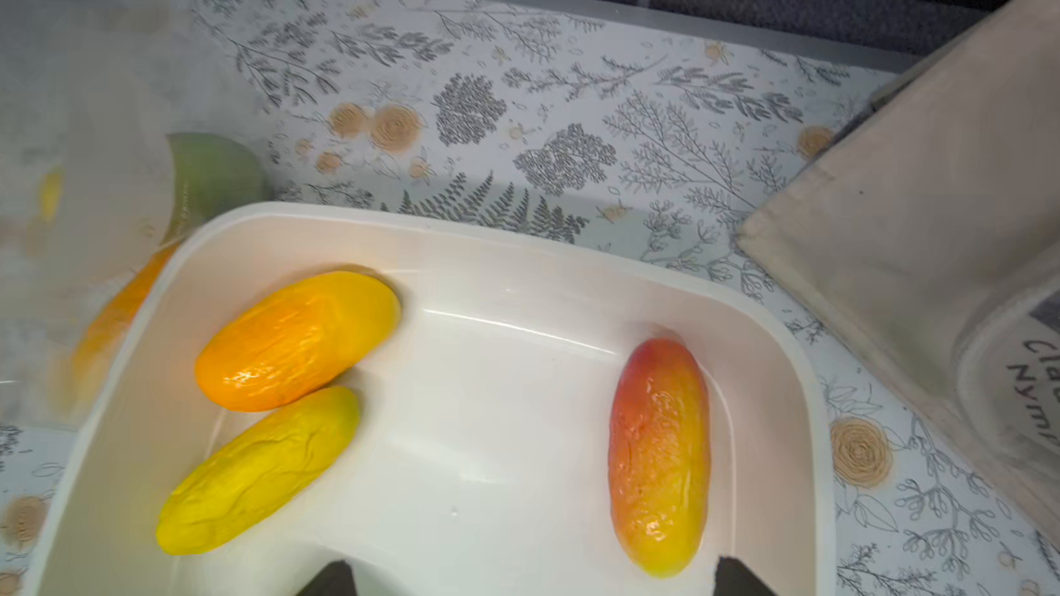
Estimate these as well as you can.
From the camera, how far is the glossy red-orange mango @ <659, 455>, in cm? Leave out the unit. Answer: 22.7
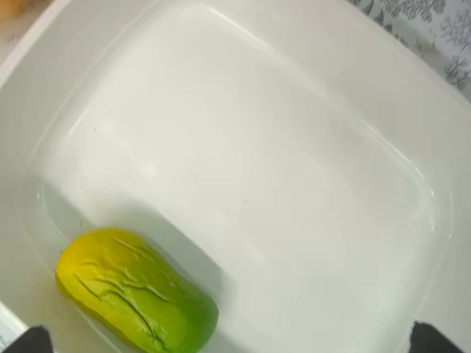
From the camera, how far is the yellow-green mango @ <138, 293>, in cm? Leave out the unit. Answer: 25.5
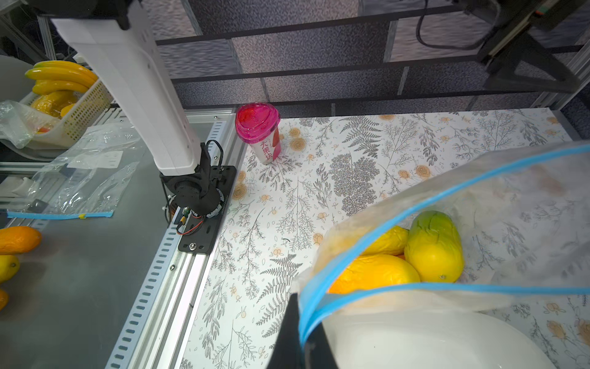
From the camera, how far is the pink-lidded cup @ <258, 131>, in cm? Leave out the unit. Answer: 41.0
